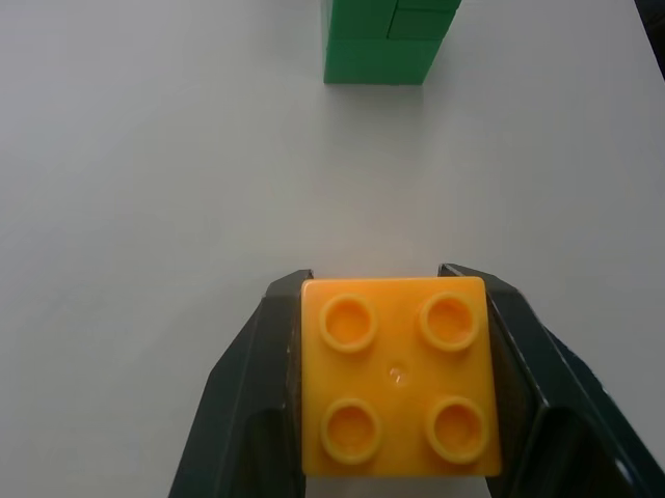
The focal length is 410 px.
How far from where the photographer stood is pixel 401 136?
0.120 metres

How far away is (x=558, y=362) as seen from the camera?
0.203 ft

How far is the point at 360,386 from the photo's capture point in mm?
70

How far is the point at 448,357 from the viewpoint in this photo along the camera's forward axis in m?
0.071

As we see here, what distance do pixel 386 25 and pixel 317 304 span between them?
0.076 m

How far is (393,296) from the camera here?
7.4 cm

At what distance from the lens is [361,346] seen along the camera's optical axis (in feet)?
0.229

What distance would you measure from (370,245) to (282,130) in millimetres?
43

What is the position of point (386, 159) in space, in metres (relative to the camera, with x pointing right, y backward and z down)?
(0.015, -0.118, -0.026)

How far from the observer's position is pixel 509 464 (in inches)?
2.52

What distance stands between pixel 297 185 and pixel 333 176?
0.010m

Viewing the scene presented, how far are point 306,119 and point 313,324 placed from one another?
0.069 metres

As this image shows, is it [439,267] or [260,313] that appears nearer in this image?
[260,313]

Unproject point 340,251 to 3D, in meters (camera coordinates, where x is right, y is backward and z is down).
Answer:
(0.002, -0.108, 0.000)

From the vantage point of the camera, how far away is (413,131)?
0.397 feet

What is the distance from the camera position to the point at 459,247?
10.8cm

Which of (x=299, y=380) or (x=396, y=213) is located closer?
(x=299, y=380)

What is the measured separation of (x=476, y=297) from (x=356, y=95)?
0.245 ft

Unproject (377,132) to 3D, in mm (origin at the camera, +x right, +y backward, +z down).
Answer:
(13, -118, -34)
